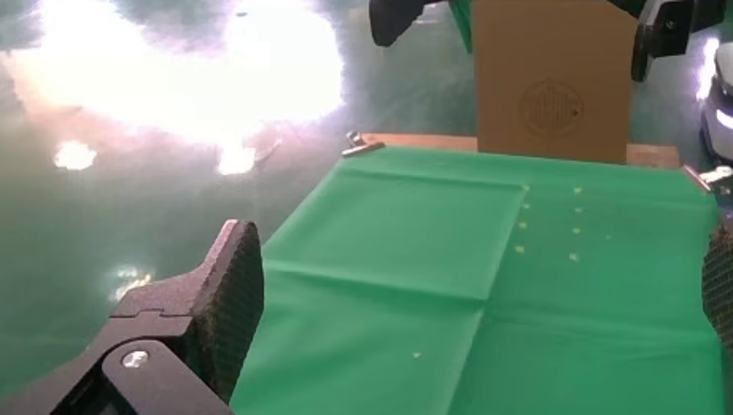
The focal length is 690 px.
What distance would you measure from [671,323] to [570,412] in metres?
0.189

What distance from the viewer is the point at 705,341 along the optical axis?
746 millimetres

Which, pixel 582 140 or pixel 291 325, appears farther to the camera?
pixel 582 140

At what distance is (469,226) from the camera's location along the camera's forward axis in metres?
0.947

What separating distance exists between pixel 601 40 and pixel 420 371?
1.183 metres

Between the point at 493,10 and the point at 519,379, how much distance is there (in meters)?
1.146

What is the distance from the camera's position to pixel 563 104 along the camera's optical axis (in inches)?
68.60

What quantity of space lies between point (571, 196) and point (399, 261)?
29.3 centimetres

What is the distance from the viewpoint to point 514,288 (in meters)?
0.840

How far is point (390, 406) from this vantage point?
0.703m

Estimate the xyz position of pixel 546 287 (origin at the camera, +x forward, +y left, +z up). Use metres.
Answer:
(0.837, -0.223, -0.098)

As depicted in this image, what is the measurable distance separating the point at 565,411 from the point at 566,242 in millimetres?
285

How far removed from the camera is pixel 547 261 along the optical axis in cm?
87.9

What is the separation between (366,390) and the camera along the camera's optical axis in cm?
72.3

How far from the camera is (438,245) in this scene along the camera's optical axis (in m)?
0.915

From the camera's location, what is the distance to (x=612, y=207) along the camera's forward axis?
96.9 centimetres

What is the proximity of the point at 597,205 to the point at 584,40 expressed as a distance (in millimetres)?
803

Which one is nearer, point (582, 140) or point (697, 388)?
point (697, 388)

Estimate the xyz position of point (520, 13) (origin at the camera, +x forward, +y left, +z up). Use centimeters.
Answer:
(163.6, -37.4, 46.8)

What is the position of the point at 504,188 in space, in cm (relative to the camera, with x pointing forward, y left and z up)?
(102.4, -20.9, 2.9)
